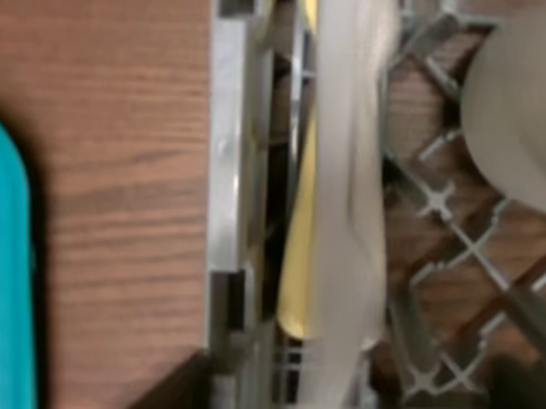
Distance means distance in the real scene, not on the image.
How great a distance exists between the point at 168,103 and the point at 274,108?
1.94 inches

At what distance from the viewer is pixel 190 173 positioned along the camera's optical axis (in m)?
0.26

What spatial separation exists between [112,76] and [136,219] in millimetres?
65

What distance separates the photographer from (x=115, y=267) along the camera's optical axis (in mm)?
266

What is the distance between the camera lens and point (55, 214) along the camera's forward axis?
0.27 metres

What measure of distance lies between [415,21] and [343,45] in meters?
0.05

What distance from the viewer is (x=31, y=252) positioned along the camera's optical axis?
252 mm

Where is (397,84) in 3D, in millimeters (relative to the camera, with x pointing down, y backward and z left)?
(-52, -233, -54)

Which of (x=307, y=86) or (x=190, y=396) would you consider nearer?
(x=190, y=396)

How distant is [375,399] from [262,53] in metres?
0.16

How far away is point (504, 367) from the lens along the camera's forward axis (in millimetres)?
82

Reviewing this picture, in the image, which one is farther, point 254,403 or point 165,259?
point 165,259

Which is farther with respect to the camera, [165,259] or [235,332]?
[165,259]

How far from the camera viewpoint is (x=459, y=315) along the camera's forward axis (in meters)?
0.25

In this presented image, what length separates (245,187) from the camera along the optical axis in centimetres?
15.5

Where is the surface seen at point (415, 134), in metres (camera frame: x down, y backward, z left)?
(-0.030, -0.235, -0.062)

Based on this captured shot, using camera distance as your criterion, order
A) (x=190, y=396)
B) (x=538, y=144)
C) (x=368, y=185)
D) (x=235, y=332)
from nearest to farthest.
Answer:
1. (x=190, y=396)
2. (x=538, y=144)
3. (x=235, y=332)
4. (x=368, y=185)

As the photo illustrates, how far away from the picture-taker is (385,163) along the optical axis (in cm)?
23.4

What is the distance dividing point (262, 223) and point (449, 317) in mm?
114

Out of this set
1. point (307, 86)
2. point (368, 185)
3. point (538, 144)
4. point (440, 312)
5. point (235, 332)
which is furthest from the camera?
point (440, 312)

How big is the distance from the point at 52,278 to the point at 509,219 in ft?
0.69

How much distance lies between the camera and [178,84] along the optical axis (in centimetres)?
25.0

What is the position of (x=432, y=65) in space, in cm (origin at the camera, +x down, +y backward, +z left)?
(-5.6, -21.7, -6.5)
